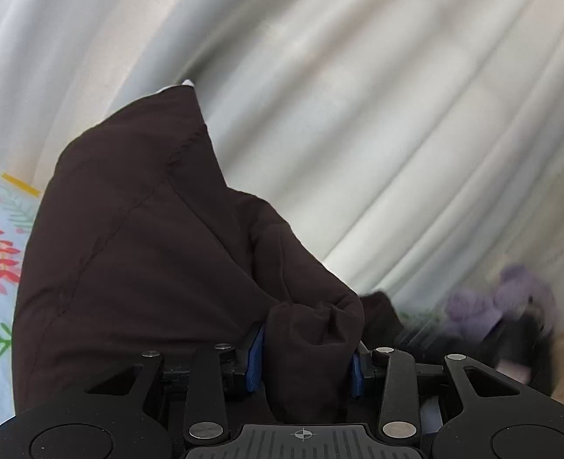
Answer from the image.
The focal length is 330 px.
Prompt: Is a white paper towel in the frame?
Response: Nope

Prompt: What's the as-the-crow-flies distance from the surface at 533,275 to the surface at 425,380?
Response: I get 69.2 cm.

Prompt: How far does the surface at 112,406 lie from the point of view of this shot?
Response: About 6.2 cm.

